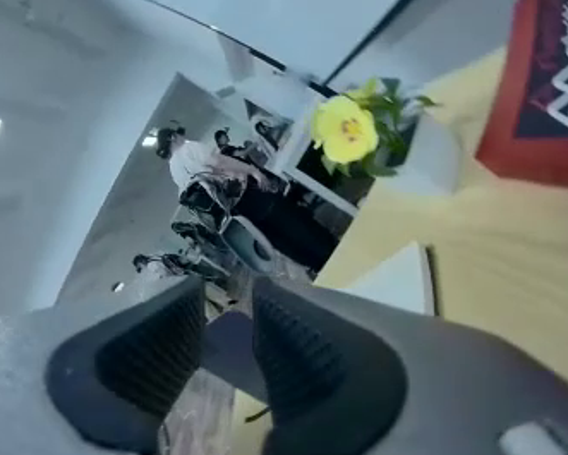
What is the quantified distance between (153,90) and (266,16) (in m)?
2.531

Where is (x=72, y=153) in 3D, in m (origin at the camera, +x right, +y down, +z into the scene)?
(-2.645, -0.804, 2.505)

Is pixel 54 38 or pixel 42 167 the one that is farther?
pixel 42 167

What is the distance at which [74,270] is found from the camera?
3.117 meters

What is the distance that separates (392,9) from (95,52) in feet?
11.035

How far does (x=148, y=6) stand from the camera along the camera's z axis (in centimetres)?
119.7

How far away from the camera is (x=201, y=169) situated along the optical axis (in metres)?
1.634

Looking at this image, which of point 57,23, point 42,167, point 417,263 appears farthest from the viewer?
point 42,167

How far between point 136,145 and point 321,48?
9.036 feet

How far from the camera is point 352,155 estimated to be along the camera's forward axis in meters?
0.228

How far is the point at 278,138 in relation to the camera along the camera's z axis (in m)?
2.436

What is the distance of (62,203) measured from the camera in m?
2.680

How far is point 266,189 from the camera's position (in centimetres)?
176.4

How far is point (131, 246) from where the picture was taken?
15.589ft

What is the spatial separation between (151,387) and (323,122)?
0.777 ft

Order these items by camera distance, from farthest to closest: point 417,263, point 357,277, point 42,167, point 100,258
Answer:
point 100,258, point 42,167, point 357,277, point 417,263

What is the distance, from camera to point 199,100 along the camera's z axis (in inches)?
156.04

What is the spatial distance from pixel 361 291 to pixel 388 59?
112.1 centimetres

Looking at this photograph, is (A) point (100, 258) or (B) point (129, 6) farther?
(A) point (100, 258)

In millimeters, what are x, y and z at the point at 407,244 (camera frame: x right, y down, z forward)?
(137, 23, 296)

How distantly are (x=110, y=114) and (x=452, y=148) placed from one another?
3.336 m

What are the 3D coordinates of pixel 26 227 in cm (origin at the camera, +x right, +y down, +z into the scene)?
(-366.0, 25.9, 271.7)
